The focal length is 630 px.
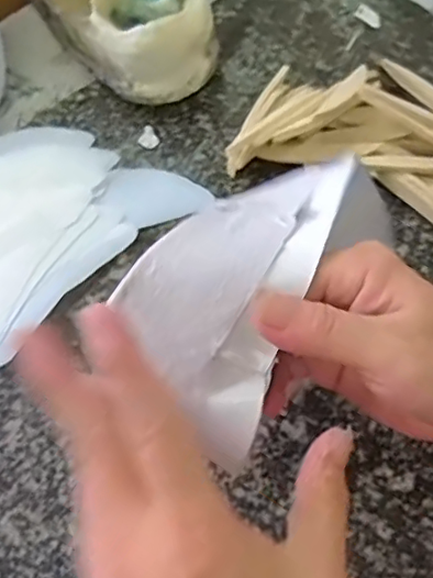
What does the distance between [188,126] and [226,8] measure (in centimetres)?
11.5

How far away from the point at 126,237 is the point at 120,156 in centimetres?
6.6

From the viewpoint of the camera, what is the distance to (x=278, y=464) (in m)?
0.33

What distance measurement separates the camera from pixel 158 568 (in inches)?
7.09

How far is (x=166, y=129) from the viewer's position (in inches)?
16.99

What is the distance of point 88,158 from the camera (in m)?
0.42

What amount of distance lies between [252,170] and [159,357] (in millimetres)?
222

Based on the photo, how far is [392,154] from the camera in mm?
393

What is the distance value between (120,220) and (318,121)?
135mm

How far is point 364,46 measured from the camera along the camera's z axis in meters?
0.45

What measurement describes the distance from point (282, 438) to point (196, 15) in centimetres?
26.6

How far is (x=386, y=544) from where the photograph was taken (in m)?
0.31

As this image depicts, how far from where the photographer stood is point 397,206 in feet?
1.30

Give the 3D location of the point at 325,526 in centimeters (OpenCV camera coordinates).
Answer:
(3.6, 7.8, 20.6)

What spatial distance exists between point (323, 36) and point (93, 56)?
0.542 ft

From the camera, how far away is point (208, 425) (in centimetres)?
22.1

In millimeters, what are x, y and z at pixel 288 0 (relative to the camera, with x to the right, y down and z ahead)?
(55, -218, 478)

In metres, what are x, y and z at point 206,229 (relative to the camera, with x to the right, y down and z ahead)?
(-0.003, -0.022, 0.236)
